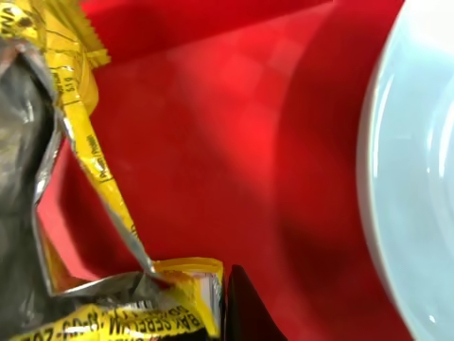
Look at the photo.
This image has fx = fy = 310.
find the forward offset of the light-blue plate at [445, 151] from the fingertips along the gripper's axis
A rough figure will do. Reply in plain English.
About 0.03 m, forward only.
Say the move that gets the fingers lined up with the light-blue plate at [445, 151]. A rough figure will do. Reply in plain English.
Approximately 0.08 m to the right and 0.03 m up.
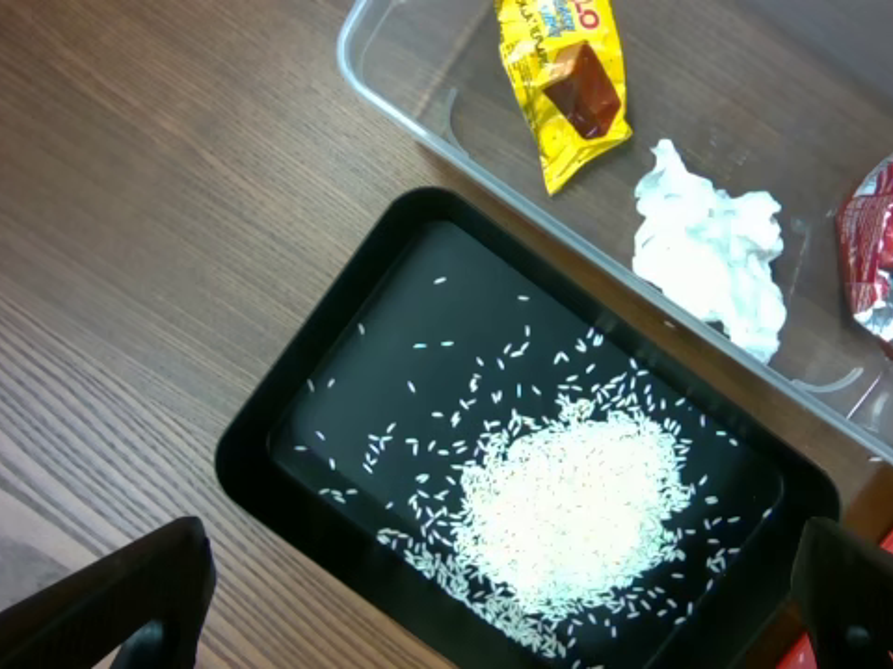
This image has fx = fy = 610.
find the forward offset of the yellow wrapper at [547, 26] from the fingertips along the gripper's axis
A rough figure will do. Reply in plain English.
About 0.23 m, forward only.
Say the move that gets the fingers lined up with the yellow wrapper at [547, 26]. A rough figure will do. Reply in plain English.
Approximately 0.02 m to the right and 0.08 m up.
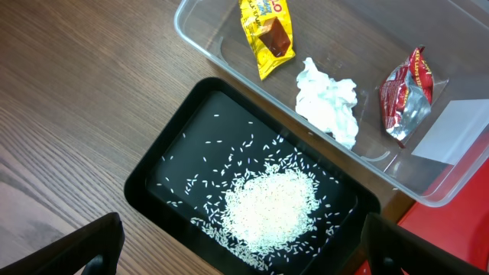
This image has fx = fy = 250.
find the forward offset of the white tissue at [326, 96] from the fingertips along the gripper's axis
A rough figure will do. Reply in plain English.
About 0.22 m, forward only.
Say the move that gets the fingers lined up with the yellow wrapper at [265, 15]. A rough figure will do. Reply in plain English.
Approximately 0.02 m to the right and 0.07 m up.
